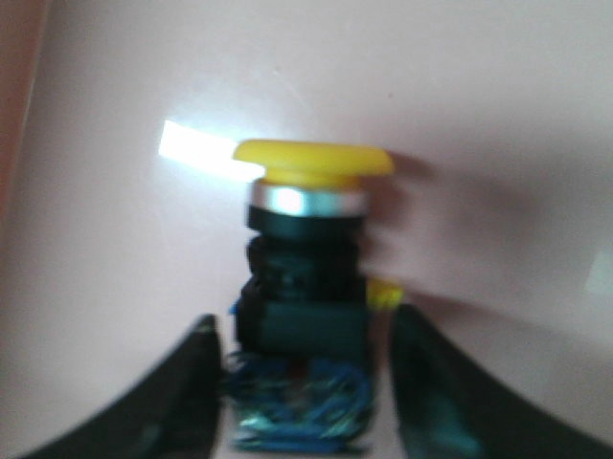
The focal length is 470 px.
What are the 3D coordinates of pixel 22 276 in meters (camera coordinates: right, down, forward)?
(-0.086, 0.018, 0.145)

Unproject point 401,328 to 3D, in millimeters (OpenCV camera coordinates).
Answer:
(21, 23, 99)

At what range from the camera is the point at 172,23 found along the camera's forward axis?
0.437 ft

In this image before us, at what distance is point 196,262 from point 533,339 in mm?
98

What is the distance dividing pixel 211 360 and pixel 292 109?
0.237 ft

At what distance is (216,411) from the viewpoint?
8.1 centimetres

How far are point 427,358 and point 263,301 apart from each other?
37 mm

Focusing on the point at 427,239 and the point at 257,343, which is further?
the point at 427,239

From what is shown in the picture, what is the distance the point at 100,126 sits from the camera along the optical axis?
138 mm

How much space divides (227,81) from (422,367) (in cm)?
9.1

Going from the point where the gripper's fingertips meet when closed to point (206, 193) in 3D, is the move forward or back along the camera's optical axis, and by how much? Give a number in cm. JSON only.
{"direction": "forward", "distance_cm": 2.1}

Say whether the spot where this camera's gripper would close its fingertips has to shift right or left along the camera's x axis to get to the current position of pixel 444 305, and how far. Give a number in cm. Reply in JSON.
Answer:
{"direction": "right", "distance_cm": 3.7}

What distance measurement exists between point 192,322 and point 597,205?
118 mm

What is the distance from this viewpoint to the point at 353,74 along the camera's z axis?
13.0 centimetres

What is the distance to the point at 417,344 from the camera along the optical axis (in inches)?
3.73

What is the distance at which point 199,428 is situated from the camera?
0.068 metres

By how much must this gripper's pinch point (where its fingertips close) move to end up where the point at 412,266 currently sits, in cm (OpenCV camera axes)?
(2.8, -1.8, 1.7)

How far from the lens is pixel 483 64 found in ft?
0.413

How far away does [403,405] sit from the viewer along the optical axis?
85 millimetres

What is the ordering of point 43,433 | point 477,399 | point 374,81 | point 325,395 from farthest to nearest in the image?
point 43,433 → point 374,81 → point 325,395 → point 477,399

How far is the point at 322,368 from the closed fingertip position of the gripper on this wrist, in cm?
1.2

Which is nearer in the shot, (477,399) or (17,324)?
(477,399)

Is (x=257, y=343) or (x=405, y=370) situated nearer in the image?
(x=405, y=370)

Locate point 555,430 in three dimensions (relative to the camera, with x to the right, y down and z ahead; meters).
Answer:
(0.035, 0.030, 0.066)

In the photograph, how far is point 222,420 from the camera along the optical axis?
0.086 metres

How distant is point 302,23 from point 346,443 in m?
0.107

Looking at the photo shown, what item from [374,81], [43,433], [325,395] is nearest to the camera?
[325,395]
